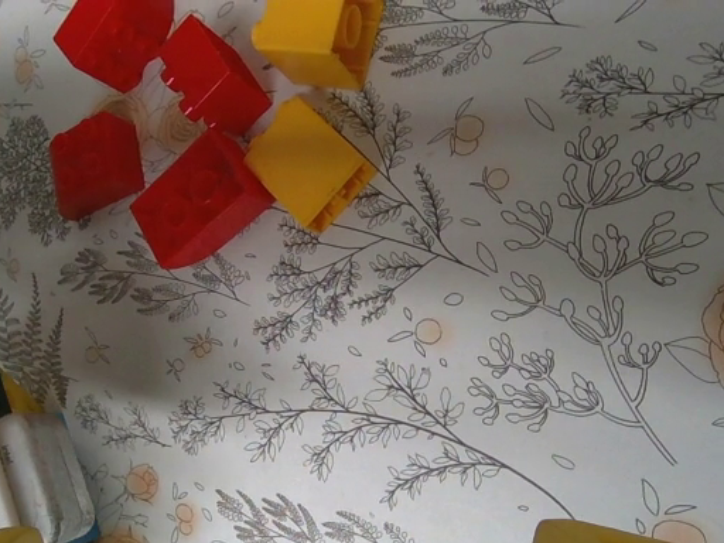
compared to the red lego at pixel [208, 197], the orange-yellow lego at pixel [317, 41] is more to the right in this shot.
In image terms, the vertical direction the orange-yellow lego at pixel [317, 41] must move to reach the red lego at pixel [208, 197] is down.
